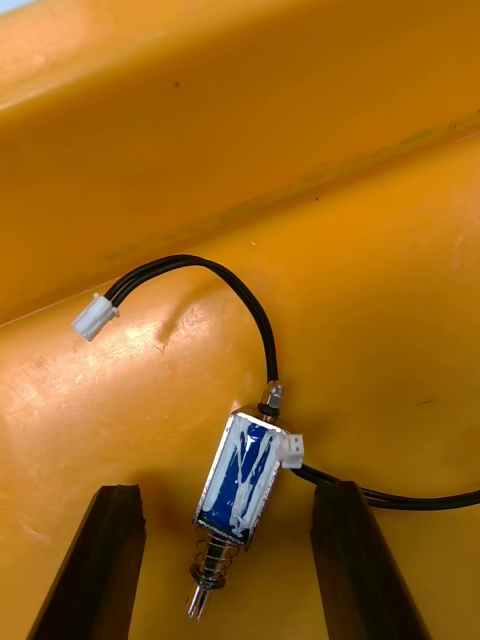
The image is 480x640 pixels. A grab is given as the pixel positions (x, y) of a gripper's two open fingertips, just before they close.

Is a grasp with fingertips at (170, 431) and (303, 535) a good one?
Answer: Yes

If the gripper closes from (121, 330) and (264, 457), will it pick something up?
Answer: No

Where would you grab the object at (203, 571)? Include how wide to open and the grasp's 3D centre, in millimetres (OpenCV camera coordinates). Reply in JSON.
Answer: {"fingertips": [[170, 436], [306, 525]], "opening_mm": 43, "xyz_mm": [2, 46, 106]}

